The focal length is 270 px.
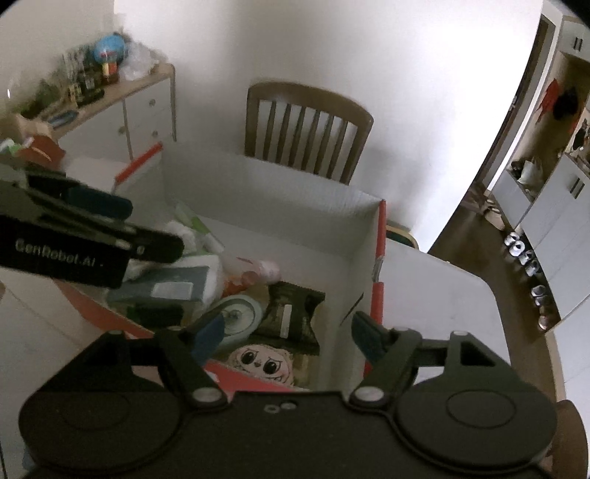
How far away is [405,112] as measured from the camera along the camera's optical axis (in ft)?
2.718

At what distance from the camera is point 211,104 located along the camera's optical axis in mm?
957

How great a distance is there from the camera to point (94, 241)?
3.56 inches

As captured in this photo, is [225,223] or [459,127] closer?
[225,223]

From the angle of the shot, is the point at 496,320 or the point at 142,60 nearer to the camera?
the point at 496,320

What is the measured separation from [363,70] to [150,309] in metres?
0.940

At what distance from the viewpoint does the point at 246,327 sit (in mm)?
234

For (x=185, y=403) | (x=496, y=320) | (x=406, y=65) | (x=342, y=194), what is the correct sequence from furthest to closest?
(x=406, y=65)
(x=496, y=320)
(x=342, y=194)
(x=185, y=403)

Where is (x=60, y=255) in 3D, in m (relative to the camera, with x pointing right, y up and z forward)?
(-0.088, -0.002, 0.078)

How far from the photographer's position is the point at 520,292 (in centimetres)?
148.8

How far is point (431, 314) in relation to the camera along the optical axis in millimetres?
319

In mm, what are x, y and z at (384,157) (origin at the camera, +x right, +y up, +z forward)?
(373, 367, 984)

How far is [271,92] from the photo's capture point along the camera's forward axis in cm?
85.1

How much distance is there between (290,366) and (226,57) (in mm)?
1035

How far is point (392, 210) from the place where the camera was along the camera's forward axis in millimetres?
1154

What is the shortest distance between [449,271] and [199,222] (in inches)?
14.72

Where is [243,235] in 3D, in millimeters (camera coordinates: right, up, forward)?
(-60, 21, 358)

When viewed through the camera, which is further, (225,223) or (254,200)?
(225,223)

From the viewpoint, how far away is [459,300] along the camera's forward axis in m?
0.343

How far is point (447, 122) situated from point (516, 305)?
1437mm

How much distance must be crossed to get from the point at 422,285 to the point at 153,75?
1.120 m

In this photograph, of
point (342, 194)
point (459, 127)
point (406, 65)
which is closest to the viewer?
point (342, 194)

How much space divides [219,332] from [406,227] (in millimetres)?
1244
